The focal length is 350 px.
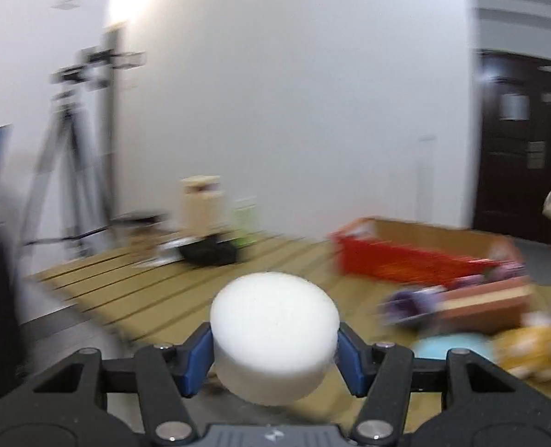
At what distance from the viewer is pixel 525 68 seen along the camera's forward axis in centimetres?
283.4

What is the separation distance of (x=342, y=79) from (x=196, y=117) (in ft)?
3.645

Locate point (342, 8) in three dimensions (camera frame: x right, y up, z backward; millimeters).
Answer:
(387, 1256, -1699)

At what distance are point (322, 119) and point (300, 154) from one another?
0.250 m

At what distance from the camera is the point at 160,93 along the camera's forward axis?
2545mm

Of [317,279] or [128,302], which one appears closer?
[128,302]

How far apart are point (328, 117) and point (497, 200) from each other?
8.736ft

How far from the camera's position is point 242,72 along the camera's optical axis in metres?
2.118

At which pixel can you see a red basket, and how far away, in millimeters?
(394,260), 561 millimeters

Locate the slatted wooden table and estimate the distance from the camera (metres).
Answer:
(150, 297), 0.485 metres

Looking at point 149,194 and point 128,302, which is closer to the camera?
point 128,302

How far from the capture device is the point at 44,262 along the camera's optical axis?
116.0cm

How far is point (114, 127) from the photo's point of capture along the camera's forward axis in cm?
294.9

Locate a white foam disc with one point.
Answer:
[275,333]

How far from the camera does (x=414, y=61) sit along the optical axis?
156.6cm

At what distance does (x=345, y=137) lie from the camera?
1841 millimetres

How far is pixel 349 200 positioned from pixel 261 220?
60.9 centimetres

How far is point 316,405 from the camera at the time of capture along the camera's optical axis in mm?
271

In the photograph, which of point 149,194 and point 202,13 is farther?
point 149,194

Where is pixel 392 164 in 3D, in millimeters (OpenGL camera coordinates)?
(613, 319, -1733)
